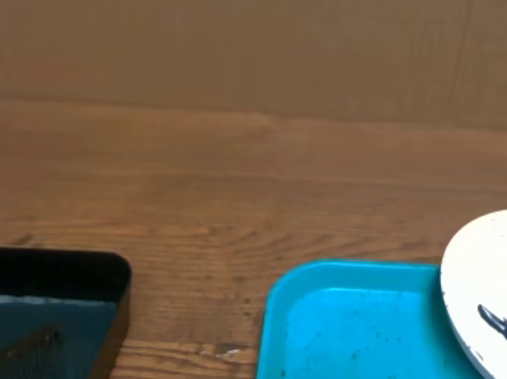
(1) In order to align with the tray at (359, 341), should the arm translate left or right?
Solution: Right
(2) Along the direction of approach, how far does the tray at (359, 341) lie ahead of the tips?
Solution: 6.2 in
